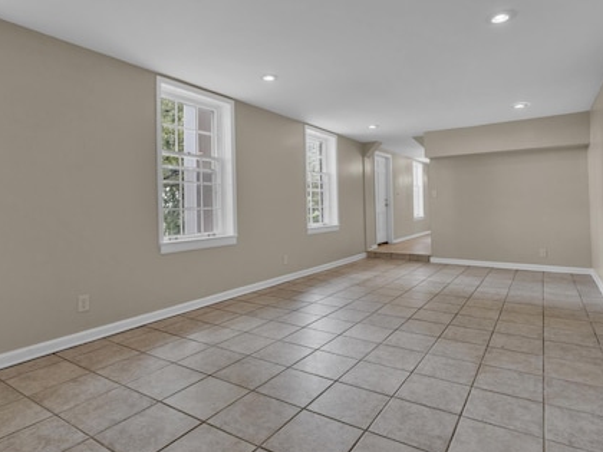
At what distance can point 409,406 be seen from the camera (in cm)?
203

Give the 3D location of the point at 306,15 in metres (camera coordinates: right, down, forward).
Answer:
(0.04, -1.47, 2.41)

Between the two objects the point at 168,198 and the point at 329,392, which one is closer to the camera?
the point at 329,392

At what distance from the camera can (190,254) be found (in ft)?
12.9

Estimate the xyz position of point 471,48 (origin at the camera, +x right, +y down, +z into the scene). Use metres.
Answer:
(1.44, -1.51, 2.92)

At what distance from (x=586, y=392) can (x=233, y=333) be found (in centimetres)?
250

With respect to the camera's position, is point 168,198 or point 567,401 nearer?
point 567,401

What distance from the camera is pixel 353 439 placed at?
1768 mm

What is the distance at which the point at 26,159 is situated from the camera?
2.68m

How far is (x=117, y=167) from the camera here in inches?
128

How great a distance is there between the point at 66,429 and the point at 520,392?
97.1 inches

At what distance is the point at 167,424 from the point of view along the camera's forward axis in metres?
1.95

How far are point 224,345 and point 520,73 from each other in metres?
3.80

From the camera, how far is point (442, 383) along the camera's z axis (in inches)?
89.1

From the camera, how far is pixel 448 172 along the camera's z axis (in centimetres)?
635

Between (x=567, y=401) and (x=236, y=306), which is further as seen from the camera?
(x=236, y=306)

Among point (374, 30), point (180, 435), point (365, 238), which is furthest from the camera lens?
point (365, 238)

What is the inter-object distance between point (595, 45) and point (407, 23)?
5.64 ft

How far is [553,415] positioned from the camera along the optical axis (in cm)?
190

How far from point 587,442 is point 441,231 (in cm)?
503

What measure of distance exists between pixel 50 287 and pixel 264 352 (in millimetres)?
1699

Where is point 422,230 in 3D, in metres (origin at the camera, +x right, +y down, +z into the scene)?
(3.62, 0.09, 10.64)

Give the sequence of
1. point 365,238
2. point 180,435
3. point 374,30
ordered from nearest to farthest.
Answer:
point 180,435 < point 374,30 < point 365,238
